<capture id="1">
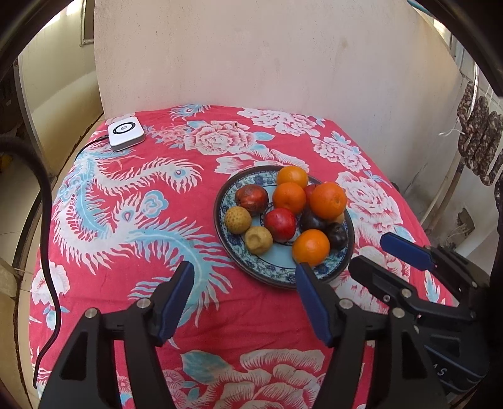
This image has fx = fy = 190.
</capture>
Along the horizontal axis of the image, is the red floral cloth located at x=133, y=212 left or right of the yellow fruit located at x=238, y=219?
Left.

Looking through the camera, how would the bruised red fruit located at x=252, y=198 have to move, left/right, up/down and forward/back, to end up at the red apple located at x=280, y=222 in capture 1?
Right 1 inch; down 1 inch; back 0 inches.

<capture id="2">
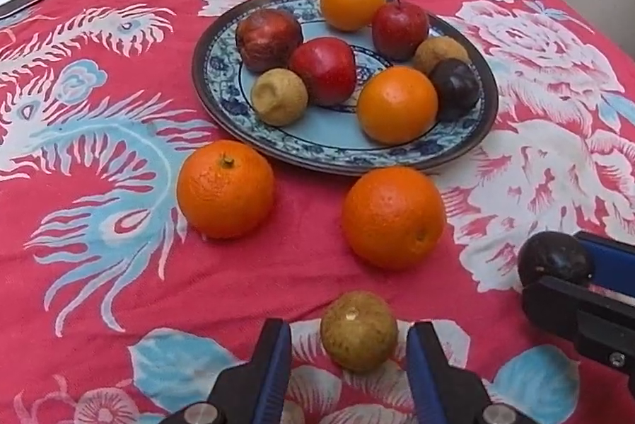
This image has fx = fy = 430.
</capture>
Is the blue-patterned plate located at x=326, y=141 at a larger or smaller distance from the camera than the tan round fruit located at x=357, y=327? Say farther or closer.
Farther.

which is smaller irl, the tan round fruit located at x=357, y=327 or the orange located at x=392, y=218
The tan round fruit.

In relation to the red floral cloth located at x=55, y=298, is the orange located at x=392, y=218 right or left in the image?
Right.

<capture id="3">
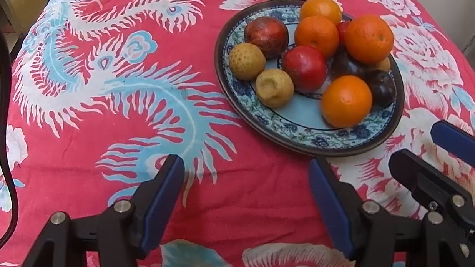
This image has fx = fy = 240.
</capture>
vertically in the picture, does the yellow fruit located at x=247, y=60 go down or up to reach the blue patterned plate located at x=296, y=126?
Down.

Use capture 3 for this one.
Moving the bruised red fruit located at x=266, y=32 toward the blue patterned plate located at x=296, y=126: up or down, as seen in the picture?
Down.

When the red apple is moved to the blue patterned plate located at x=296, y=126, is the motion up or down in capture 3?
Down.

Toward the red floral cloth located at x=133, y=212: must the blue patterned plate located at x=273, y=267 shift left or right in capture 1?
Left.

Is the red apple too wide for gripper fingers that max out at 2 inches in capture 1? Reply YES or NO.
NO.

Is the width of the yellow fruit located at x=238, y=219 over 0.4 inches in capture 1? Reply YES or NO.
YES.

